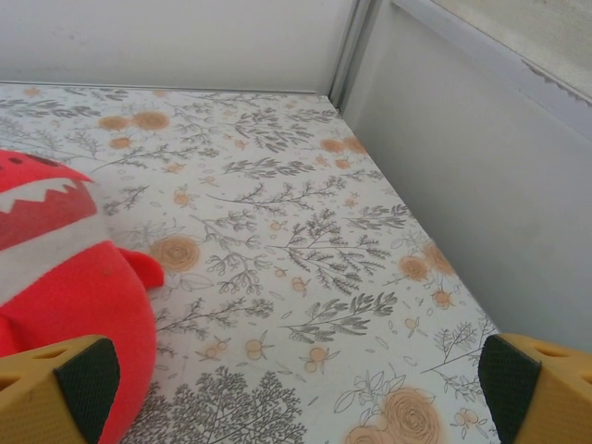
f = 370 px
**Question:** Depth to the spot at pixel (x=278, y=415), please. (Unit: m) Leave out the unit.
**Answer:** 0.236

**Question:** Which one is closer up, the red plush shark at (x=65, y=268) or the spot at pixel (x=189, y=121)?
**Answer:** red plush shark at (x=65, y=268)

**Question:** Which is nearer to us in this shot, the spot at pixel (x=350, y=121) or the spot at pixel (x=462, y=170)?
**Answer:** spot at pixel (x=462, y=170)

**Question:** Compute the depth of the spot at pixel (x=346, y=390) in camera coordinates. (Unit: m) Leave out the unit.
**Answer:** 0.257

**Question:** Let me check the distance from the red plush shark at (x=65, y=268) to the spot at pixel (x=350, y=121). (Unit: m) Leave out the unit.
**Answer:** 0.569

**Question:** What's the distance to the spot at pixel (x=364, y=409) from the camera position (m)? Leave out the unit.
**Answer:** 0.251

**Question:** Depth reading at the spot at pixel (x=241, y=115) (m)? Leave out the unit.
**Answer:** 0.481

